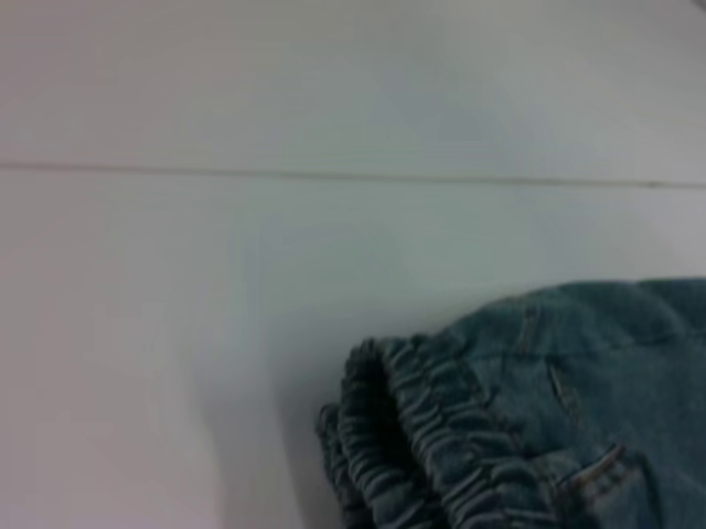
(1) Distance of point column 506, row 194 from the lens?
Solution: roughly 435 millimetres
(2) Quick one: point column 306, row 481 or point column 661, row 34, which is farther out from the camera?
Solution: point column 661, row 34
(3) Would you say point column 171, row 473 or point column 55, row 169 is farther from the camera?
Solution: point column 55, row 169
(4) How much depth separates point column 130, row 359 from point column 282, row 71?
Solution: roughly 190 millimetres
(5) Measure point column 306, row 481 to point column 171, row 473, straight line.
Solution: roughly 49 millimetres
